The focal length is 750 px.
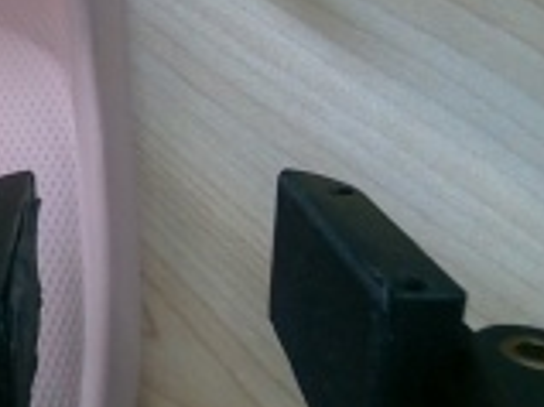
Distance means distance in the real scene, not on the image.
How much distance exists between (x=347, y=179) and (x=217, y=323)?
0.158 feet

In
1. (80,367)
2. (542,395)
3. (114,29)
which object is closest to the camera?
(542,395)

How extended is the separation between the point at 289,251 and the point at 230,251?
3.13 inches

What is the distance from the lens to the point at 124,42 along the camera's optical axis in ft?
0.60

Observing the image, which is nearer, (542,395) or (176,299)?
(542,395)

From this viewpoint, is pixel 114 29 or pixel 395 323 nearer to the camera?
pixel 395 323

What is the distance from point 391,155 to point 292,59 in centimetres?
3.4

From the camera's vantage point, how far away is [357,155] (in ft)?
0.64

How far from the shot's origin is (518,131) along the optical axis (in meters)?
0.20

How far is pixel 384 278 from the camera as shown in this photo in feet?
0.26

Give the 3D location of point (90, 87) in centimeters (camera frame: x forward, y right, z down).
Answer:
(15.4, -3.8, -2.5)

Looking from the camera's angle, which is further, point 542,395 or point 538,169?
point 538,169

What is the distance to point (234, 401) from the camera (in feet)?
0.59

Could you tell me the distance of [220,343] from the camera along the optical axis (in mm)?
181

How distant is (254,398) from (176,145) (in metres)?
0.06

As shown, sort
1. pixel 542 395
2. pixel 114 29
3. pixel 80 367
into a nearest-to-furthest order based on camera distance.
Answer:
pixel 542 395 → pixel 80 367 → pixel 114 29

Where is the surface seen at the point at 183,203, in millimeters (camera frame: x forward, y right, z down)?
(185, -22, 0)

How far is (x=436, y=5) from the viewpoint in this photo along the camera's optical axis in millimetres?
206

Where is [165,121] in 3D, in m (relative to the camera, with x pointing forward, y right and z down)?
(0.188, -0.027, -0.021)

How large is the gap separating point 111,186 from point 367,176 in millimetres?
68

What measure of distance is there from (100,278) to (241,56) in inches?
2.88

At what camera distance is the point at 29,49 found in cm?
16.1

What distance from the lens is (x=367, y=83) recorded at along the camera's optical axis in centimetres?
19.9
